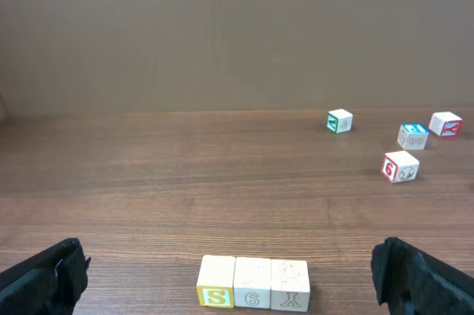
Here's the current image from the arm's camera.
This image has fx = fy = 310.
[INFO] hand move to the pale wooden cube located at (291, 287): right by 4.5 cm; down by 13.2 cm; forward by 9.5 cm
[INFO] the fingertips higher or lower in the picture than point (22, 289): higher
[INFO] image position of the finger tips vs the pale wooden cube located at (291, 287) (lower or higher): higher
